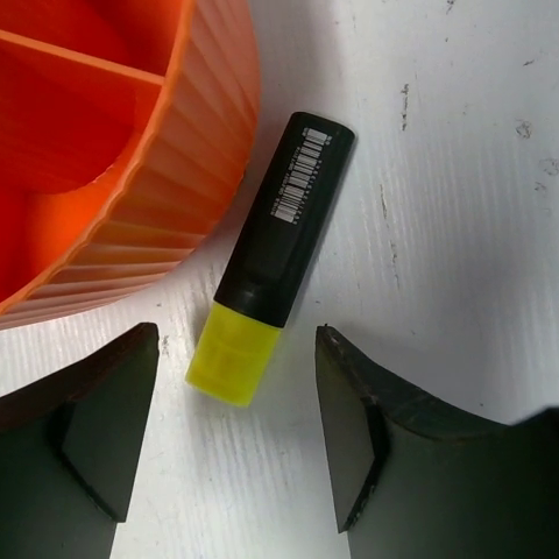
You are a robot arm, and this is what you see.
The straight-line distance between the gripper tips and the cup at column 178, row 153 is 6.9 centimeters.
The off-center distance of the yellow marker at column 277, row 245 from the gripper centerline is 1.4 centimeters to the right.
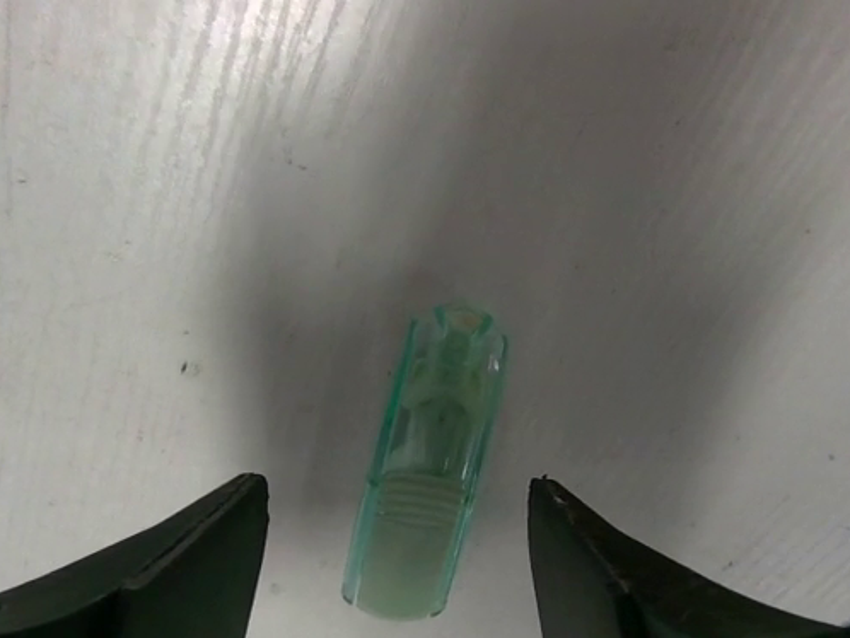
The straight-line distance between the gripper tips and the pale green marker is 1.3 centimeters.
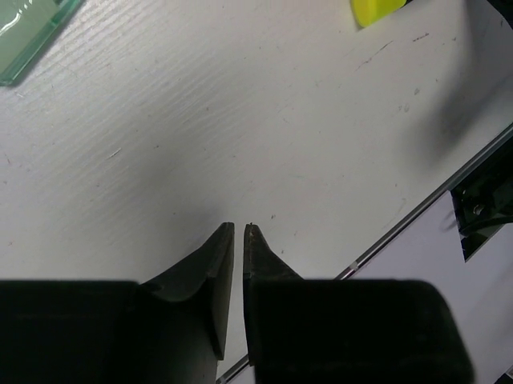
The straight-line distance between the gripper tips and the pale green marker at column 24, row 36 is 13.1 centimeters.
